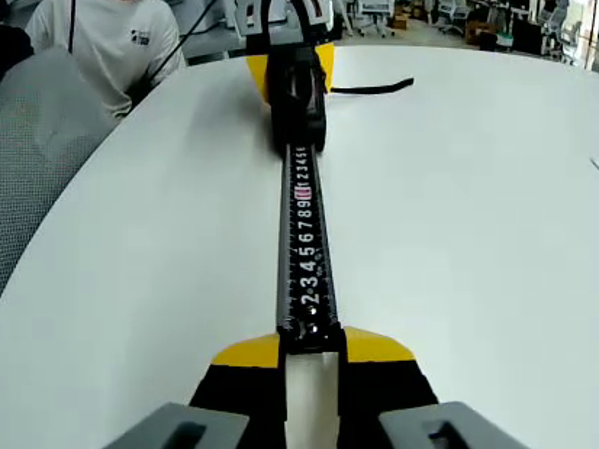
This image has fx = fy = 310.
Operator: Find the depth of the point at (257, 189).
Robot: 0.229 meters, roughly.
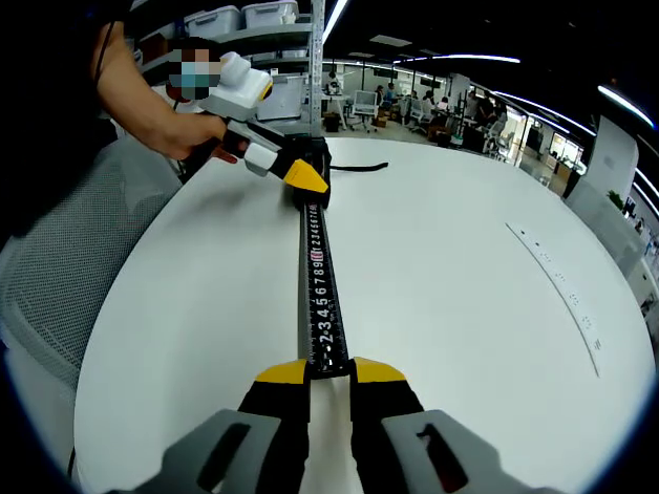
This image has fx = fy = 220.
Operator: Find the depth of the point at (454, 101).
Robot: 3.939 meters, roughly.
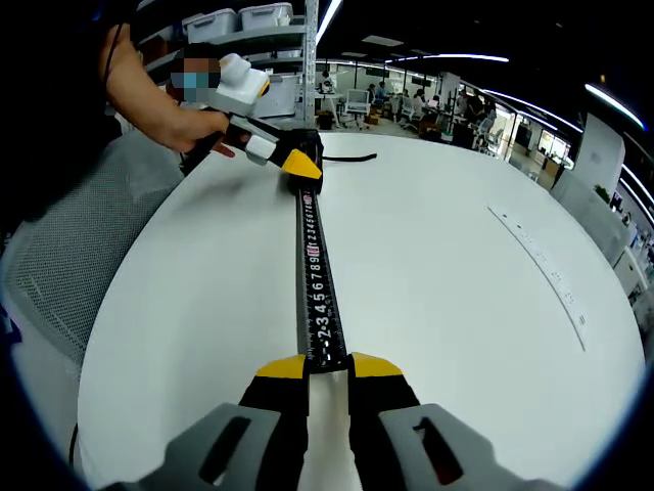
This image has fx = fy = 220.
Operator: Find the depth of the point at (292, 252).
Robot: 0.211 meters, roughly.
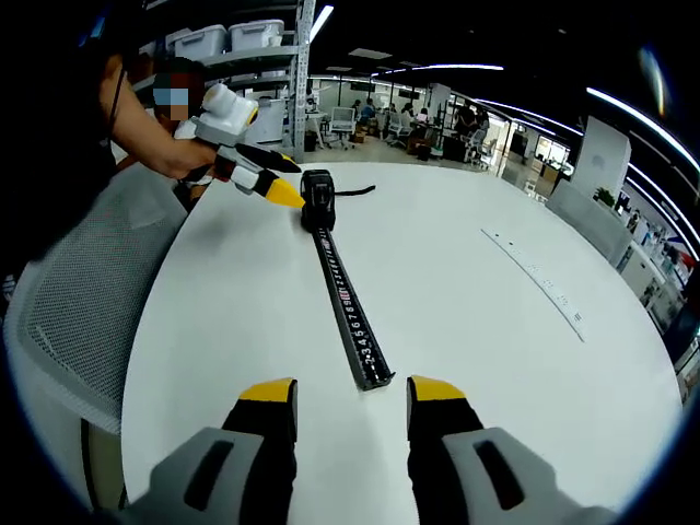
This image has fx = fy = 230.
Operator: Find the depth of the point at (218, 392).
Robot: 0.153 meters, roughly.
